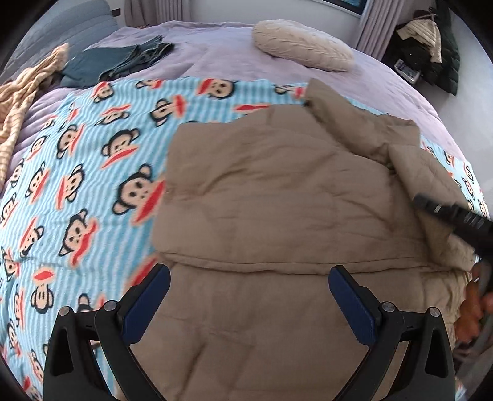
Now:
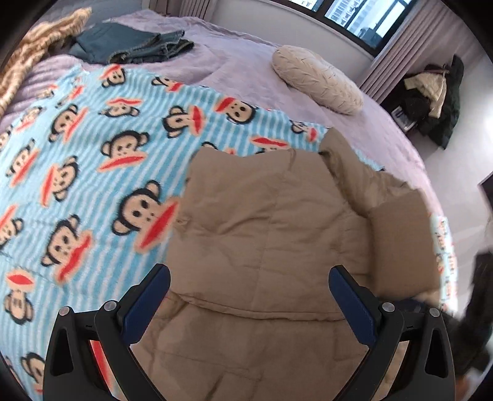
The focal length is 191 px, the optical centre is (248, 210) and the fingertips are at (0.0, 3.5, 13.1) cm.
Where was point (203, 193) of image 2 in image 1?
[180, 161]
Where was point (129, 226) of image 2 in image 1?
[127, 206]
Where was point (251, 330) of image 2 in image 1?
[237, 285]
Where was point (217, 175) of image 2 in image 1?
[190, 143]
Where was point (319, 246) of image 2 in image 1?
[305, 190]
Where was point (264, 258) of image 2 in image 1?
[241, 208]
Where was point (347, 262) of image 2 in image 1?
[347, 204]
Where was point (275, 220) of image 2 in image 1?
[251, 170]
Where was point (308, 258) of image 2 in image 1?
[293, 204]
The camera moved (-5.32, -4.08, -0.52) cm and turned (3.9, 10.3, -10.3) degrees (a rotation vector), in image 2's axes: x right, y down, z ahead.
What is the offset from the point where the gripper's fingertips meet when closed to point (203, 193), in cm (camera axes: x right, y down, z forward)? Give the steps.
Same point in image 1: (180, 161)
Lens distortion: small
With the camera's turn undone = (180, 161) rotated by (-3.9, -10.3, 10.3) degrees = (150, 156)
Parallax in x = 150 - 203 = -53 px
Pixels from centre = 150 - 248 = -98 px
Depth = (focal length * move right - pixels from centre * move ahead) / parallax = (191 * (-5.32) - (-98) * (-0.52)) / (-53) = (-1016.12 - 50.96) / (-53) = -1067.08 / (-53) = 20.1 cm
Right of the camera = (x - centre x) * depth / focal length = (203 - 248) * 20.1 / 191 = -4.7 cm
Down from the camera = (y - centre y) * depth / focal length = (193 - 210) * 20.1 / 191 = -1.8 cm
From the fingertips = (right, down, depth) - fingertips = (-4.7, -1.8, 20.1) - (0.0, 3.5, 13.1) = (-4.7, -5.3, 7.0) cm
Between the fingers? no
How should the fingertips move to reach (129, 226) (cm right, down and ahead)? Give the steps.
Same point in image 1: (127, 206)
Lens distortion: too large to triangulate
Depth by eye: about 18.1 cm
Right of the camera: about -13.1 cm
Down from the camera: about 1.8 cm
From the fingertips = (right, down, depth) - fingertips = (-13.1, 1.8, 18.1) - (0.0, 3.5, 13.1) = (-13.1, -1.7, 5.0) cm
Between the fingers? no
